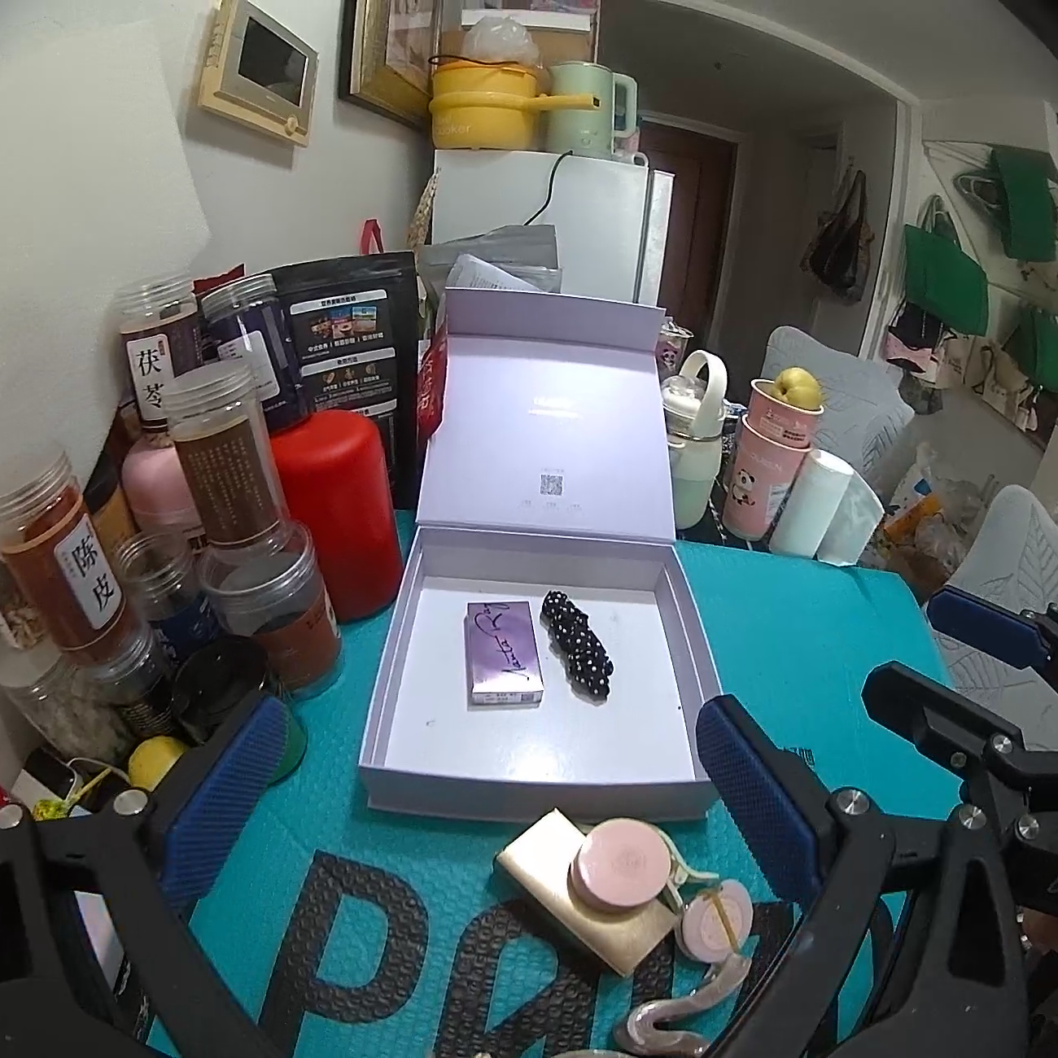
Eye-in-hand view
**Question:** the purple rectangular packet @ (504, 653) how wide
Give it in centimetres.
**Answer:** approximately 5.4 cm

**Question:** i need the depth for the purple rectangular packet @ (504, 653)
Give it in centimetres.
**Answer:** approximately 36.5 cm

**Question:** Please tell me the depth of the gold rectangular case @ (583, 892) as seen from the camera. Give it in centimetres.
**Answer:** approximately 20.2 cm

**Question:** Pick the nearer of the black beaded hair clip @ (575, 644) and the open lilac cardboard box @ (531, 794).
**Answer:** the open lilac cardboard box

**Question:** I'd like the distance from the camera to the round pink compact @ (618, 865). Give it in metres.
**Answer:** approximately 0.206 m

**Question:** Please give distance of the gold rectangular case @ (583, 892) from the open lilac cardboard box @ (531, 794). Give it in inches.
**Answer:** approximately 2.6 in

